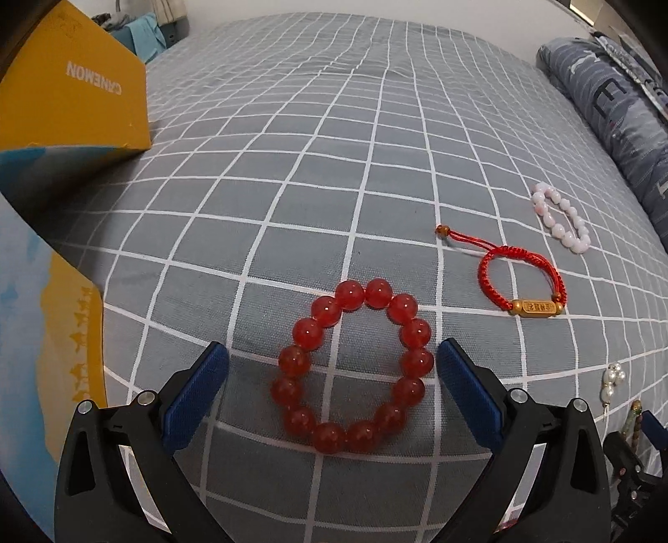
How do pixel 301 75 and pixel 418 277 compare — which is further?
pixel 301 75

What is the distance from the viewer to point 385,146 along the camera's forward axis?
19.2 cm

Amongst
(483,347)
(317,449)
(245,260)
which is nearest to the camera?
(317,449)

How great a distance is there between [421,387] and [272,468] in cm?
7.2

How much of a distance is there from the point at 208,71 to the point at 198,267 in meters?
0.522

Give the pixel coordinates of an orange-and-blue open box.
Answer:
(63, 109)

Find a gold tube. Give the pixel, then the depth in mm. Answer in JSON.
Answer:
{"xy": [538, 308], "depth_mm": 111}

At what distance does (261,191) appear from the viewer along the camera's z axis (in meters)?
0.158

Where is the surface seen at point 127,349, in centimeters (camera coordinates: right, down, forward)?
(-11.1, 4.1, 10.2)

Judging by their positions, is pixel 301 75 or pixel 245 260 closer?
pixel 245 260

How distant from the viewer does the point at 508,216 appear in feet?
0.509

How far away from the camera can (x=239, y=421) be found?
92 mm

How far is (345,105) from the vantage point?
0.783ft

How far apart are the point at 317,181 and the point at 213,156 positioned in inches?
3.87

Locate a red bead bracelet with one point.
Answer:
(351,367)

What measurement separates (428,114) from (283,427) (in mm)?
316

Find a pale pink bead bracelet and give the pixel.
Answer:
(561,224)

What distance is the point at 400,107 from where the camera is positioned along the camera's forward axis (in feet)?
0.801

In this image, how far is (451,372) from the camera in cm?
9.1

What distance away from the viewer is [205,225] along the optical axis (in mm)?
142

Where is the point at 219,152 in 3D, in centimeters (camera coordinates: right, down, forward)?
(-9.6, -10.3, 18.5)
